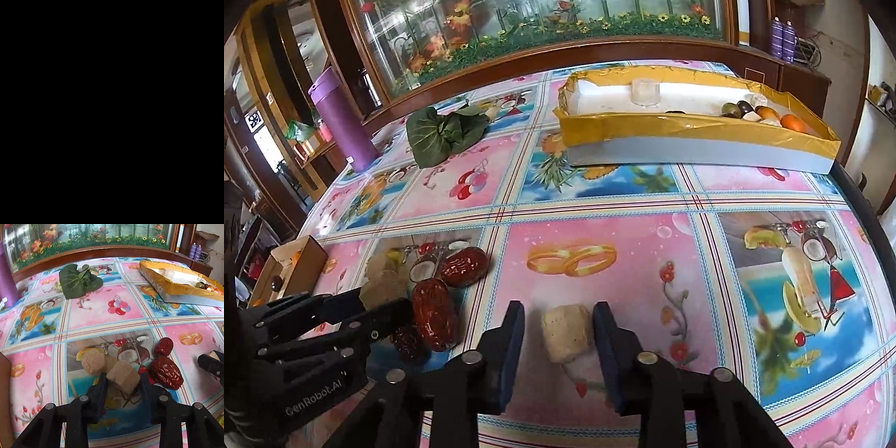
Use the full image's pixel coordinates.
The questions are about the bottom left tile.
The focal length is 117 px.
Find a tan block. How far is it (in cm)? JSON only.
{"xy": [123, 377], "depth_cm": 10.2}
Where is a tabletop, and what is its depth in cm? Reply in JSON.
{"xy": [94, 312], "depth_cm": 18.8}
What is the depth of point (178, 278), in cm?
30.9
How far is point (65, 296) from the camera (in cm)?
20.9
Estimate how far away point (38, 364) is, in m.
0.129
